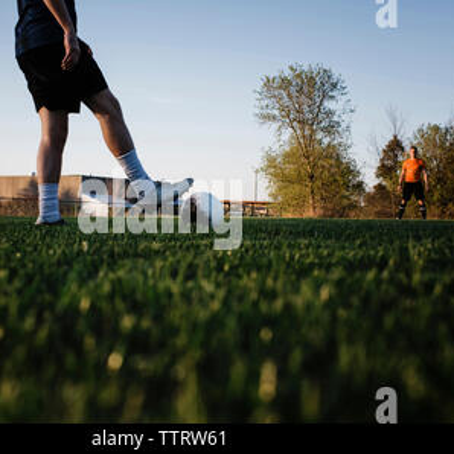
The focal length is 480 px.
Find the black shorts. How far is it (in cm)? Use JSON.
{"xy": [60, 79], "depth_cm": 223.8}
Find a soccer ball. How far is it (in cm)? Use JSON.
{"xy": [203, 211], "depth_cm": 249.8}
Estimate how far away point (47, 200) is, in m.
2.442
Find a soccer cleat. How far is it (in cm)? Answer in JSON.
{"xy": [163, 192], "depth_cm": 245.7}
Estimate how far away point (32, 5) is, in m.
2.276
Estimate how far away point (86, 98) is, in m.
2.318
